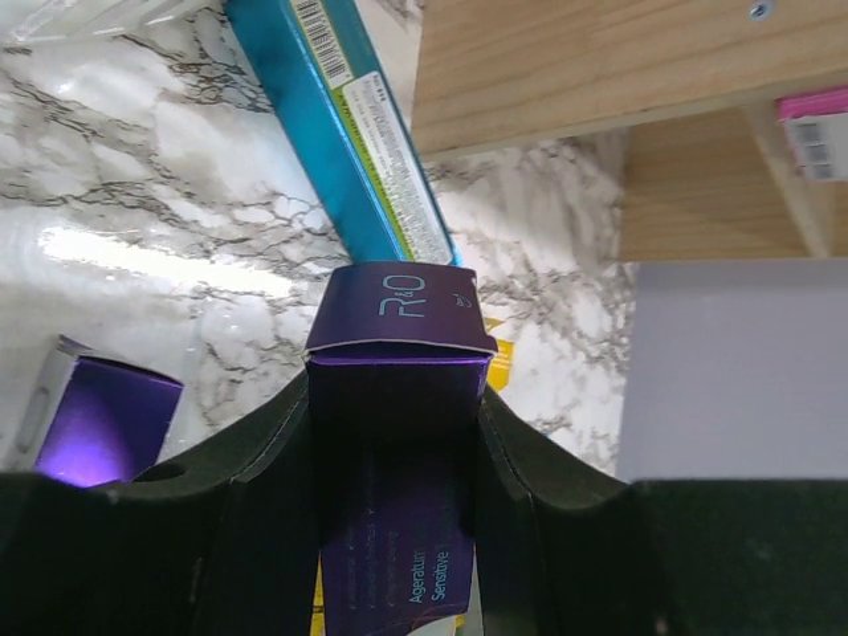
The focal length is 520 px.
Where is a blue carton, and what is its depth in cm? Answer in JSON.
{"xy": [308, 47], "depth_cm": 24.8}
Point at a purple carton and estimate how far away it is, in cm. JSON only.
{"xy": [402, 350], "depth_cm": 10.8}
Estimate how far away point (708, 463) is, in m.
0.657
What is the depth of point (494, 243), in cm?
44.7
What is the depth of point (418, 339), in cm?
10.8
